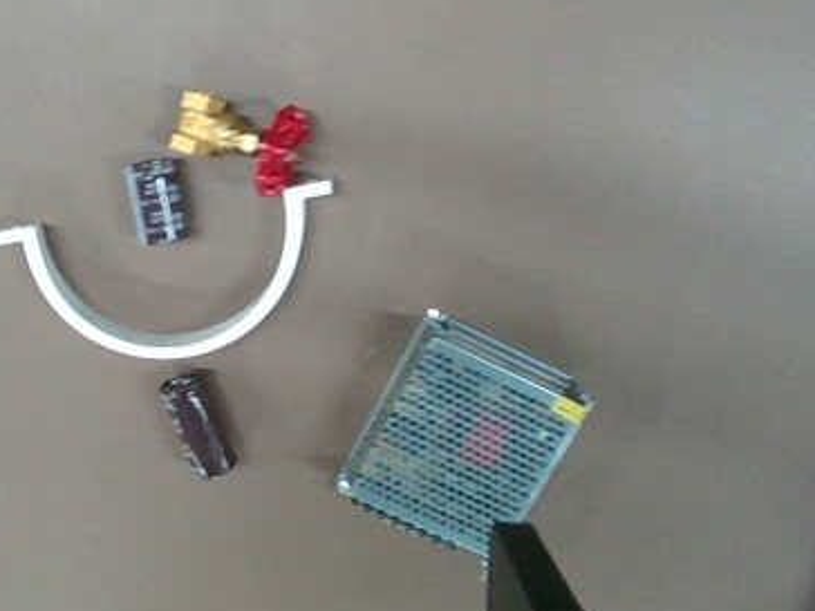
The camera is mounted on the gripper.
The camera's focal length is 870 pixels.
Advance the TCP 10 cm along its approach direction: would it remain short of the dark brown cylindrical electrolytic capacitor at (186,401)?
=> yes
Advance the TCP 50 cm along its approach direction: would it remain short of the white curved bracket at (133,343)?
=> no
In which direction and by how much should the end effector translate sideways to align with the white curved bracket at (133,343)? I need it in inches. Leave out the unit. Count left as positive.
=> +3.2
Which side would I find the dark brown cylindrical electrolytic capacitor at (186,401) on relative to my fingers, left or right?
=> left
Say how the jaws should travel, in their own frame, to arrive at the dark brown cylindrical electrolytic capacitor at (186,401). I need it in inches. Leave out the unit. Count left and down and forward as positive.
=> +2.0, +2.5, +13.8
